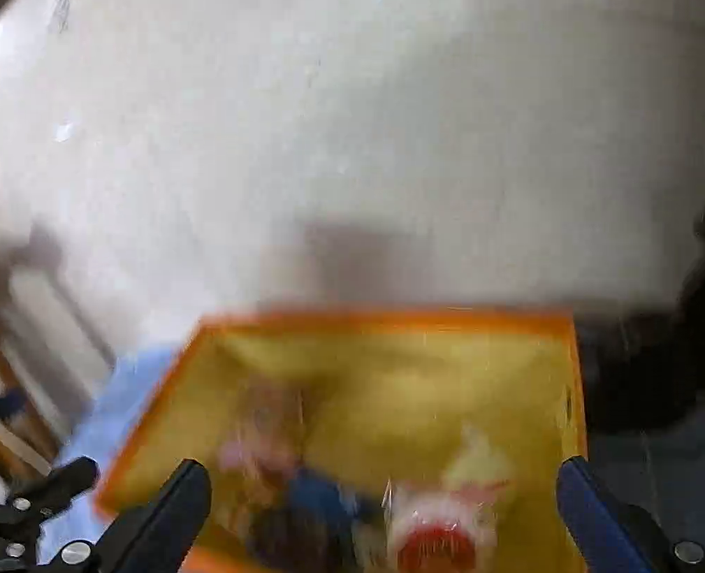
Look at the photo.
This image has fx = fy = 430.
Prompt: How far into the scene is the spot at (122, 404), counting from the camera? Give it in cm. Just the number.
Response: 48.7

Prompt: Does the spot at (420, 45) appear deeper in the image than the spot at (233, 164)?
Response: Nope

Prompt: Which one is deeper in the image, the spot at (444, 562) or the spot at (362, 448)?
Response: spot at (362, 448)

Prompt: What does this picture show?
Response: A blurry view from above of an open yellow box with orange edges holding several mixed items, in front of a pale, plain surface, with parts of a gripper at the bottom corners.

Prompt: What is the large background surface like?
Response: A plain, pale surface

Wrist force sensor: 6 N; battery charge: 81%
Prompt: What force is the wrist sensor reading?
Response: The wrist force sensor reads 6 N.

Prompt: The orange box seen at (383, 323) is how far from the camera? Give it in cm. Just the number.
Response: 34.7

